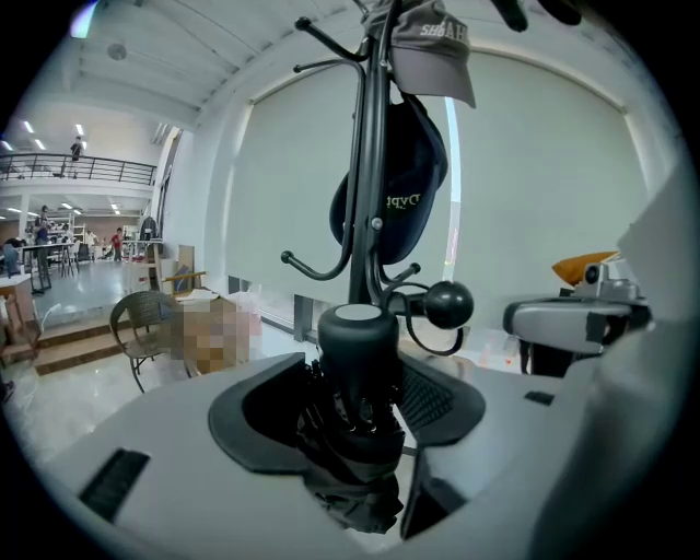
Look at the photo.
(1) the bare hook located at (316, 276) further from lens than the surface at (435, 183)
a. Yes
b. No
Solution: a. Yes
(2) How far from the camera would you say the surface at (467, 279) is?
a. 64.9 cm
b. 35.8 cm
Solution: a. 64.9 cm
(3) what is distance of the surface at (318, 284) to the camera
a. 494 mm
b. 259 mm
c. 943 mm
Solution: c. 943 mm
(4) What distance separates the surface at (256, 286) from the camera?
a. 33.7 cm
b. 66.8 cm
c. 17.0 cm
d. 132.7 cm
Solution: d. 132.7 cm
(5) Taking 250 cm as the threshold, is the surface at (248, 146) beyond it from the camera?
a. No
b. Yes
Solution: a. No
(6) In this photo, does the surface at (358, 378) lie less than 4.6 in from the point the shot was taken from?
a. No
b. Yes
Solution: b. Yes
